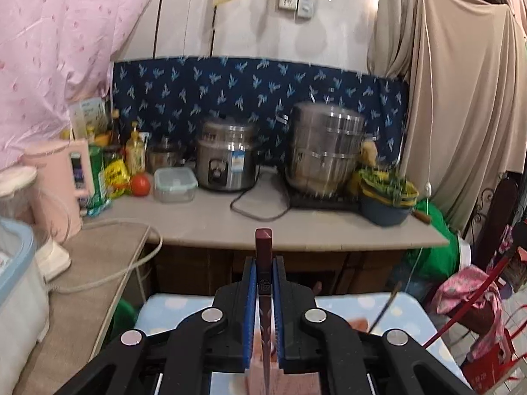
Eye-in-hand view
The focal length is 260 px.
<question>First claim: the rice cooker is not nearer the camera than the pink kettle. Second claim: the pink kettle is not nearer the camera than the rice cooker. Which is mistaken, the first claim or the second claim?
A: the first claim
B: the second claim</question>
<answer>B</answer>
<question>To blur out the pink kettle for privacy, which half of the image should I blur, right or left?
A: right
B: left</question>
<answer>B</answer>
<question>Sweeping the pink kettle farther from the rice cooker: fingers go on which side of the pink kettle, left or right, in the camera view?
A: left
B: right</question>
<answer>B</answer>
